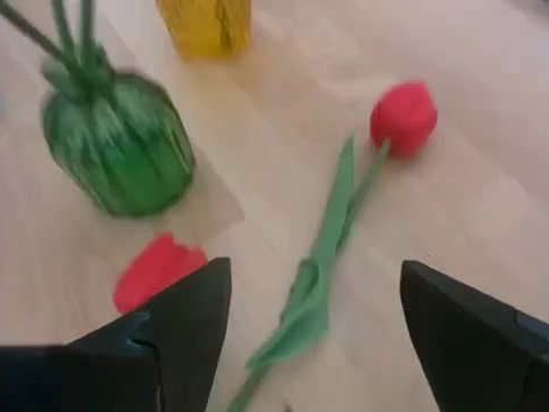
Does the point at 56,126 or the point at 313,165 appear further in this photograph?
the point at 313,165

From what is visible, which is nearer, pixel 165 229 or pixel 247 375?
pixel 247 375

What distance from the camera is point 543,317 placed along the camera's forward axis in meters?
0.17

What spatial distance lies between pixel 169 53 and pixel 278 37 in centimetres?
8.0

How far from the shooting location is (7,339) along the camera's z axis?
0.567 feet

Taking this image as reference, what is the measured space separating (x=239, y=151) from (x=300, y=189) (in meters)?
0.04

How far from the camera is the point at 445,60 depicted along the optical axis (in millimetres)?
253

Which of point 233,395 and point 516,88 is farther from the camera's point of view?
point 516,88

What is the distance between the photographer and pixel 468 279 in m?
0.18

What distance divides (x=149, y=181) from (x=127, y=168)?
0.01 meters

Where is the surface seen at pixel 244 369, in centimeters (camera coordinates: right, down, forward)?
(-1.3, 7.2, 16.2)

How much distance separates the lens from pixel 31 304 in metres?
0.18

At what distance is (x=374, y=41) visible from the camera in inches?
10.49

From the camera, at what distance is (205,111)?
240 mm

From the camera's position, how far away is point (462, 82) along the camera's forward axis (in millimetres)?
242

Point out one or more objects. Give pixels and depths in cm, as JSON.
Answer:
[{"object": "loose red tulip", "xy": [403, 117], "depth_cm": 19.5}, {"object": "green vase", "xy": [121, 136], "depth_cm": 16.2}]

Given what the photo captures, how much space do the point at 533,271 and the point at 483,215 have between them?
3.6 cm

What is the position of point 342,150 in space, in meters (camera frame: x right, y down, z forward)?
(0.040, -0.033, 0.216)
